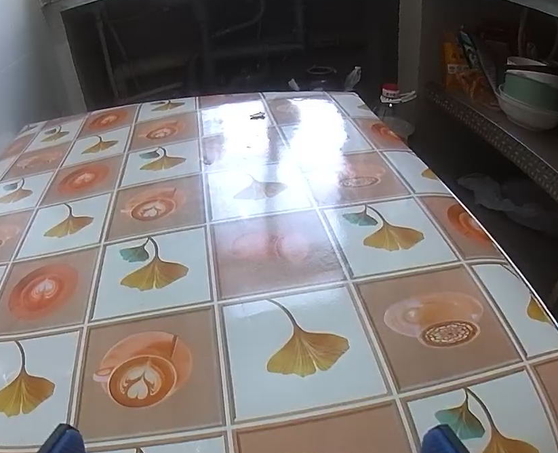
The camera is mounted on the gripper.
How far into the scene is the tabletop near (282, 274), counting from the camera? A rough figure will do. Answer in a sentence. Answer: I'd say 307 millimeters.
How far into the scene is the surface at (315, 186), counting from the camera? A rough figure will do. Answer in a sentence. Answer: I'd say 408 millimeters.
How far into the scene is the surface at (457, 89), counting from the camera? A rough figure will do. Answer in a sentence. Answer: I'd say 1000 millimeters.
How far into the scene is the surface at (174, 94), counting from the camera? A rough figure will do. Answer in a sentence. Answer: I'd say 1594 millimeters.
